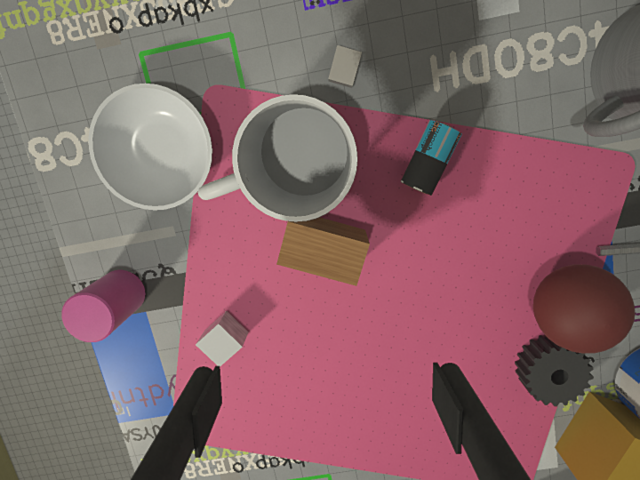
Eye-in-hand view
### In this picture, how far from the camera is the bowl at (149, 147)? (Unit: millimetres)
352mm.

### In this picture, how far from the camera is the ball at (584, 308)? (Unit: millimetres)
312mm.

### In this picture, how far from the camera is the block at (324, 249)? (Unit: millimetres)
322mm.

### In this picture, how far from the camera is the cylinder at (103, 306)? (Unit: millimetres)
327mm.

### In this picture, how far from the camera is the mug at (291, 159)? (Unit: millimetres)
351mm.

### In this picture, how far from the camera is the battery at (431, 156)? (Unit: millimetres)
326mm.

